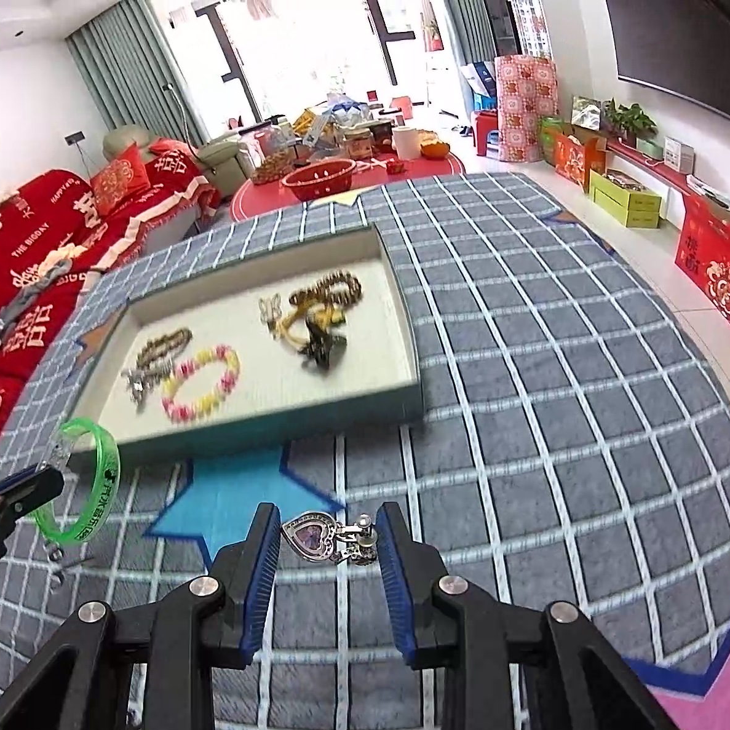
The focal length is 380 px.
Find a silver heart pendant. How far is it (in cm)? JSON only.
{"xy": [330, 537], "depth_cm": 12.5}
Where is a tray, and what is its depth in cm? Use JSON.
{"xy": [269, 425], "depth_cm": 22.0}
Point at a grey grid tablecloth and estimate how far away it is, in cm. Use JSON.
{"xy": [551, 431], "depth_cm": 19.1}
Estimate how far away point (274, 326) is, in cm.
30.9
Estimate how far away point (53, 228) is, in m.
1.44
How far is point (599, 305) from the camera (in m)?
0.23
